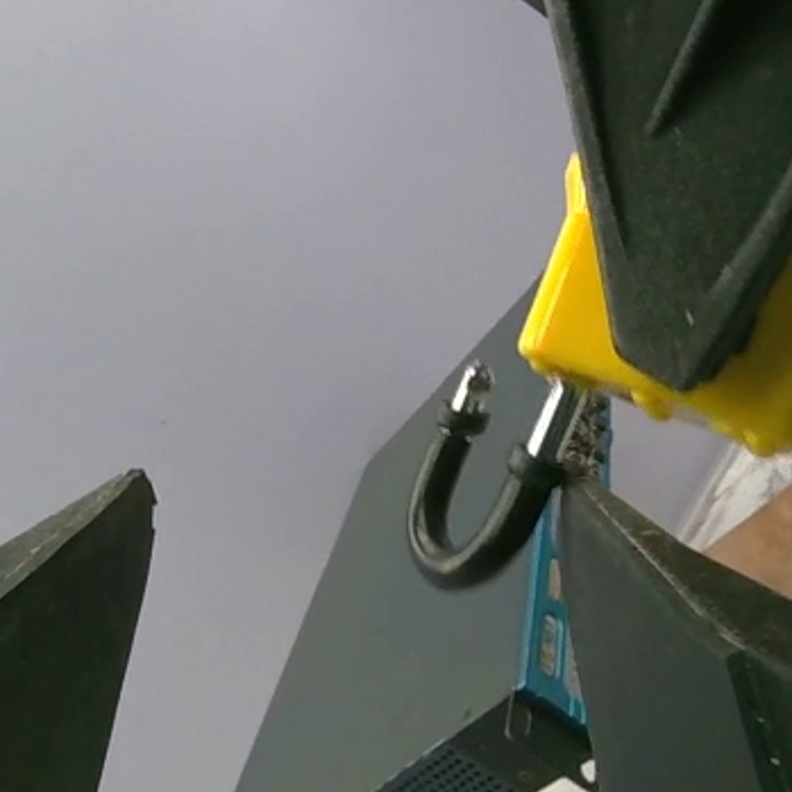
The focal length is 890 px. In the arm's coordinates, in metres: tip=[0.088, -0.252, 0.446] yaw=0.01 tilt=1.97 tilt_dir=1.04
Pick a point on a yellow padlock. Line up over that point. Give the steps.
Yellow padlock: pixel (759, 400)
Going straight down, the gripper lands: right of the picture
Offset right in the picture: about 0.053 m (measured parallel to the ground, though from here the point appears left of the landing spot)
Offset up in the picture: about -0.022 m
Picture right, in the arm's axes = (cos(yaw), sin(yaw)) = (cos(0.01), sin(0.01)) = (1.000, 0.010)
Picture up, in the arm's axes = (-sin(yaw), cos(yaw)) = (-0.010, 1.000)
Move = offset right * picture right + offset up * picture up = 0.053 * (1.000, 0.010) + (-0.022) * (-0.010, 1.000) = (0.053, -0.021) m
New position = tip + move = (0.088, -0.252) + (0.053, -0.021) = (0.141, -0.273) m
Length of the move = sqrt(0.053^2 + (-0.021)^2) = 0.057 m
Lined up to begin with (within 0.02 m)? 0.057 >= 0.02, so no
